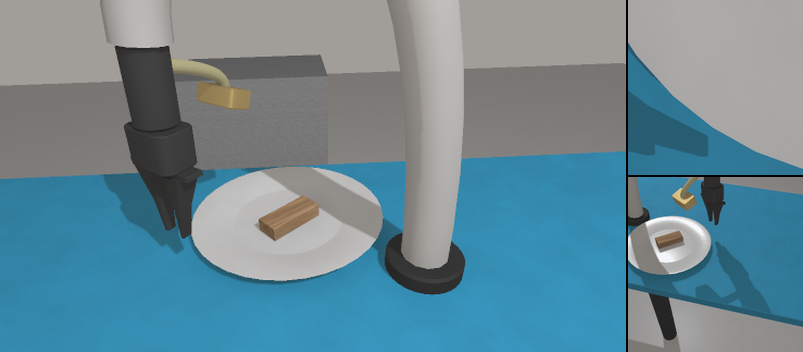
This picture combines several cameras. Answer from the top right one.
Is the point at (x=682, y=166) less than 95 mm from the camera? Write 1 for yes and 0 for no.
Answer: 0
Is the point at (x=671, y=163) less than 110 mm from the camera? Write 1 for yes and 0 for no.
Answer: 0
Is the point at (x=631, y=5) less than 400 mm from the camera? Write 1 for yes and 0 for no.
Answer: 1
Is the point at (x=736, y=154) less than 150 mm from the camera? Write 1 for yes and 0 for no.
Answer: 0
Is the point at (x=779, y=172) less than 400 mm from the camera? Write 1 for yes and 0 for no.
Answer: 1
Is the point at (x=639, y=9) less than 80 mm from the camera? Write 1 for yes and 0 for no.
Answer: 0
